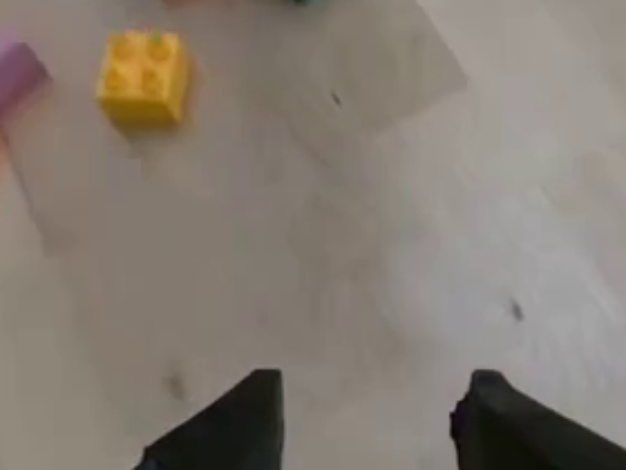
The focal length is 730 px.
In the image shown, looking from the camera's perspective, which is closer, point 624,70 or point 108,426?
point 108,426

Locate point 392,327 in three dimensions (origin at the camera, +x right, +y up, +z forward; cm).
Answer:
(3.0, -3.5, 27.3)

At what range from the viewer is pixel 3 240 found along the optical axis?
30.6 cm

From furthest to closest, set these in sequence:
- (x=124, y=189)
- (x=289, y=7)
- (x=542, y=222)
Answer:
(x=289, y=7), (x=124, y=189), (x=542, y=222)

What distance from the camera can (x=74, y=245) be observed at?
0.301m

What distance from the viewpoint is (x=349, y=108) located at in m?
0.310

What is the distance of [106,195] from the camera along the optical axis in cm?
30.8

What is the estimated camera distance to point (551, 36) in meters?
0.311

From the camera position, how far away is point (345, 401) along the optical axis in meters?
0.265

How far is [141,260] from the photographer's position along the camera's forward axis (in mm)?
295

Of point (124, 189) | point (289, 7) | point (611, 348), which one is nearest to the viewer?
point (611, 348)

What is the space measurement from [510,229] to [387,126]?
0.066 metres

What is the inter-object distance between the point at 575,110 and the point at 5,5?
0.877 ft

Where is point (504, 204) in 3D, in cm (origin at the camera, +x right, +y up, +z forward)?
(7.5, 1.2, 28.6)

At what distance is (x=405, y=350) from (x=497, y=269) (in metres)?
0.047

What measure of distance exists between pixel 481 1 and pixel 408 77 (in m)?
0.049

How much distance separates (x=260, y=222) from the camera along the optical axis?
295mm

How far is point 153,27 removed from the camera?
13.25 inches

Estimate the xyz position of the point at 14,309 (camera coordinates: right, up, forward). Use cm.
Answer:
(-12.3, -3.1, 29.4)

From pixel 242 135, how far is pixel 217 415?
9.33 inches

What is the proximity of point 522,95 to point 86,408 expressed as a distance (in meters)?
0.215

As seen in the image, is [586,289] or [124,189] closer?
[586,289]
